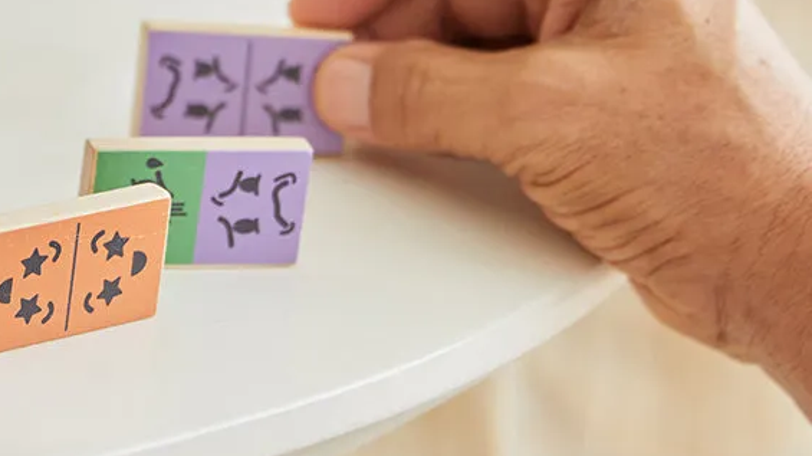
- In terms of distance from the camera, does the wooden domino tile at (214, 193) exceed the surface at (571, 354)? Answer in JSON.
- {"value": false}
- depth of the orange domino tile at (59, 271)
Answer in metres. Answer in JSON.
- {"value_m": 0.624}
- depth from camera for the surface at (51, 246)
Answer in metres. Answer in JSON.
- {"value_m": 0.622}
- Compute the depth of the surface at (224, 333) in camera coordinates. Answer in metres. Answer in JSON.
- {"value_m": 0.642}
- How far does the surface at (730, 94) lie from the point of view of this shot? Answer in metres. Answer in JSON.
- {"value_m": 0.709}
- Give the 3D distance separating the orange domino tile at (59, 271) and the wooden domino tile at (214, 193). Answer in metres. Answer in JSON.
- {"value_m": 0.050}
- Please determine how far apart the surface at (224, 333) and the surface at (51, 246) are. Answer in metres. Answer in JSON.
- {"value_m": 0.046}
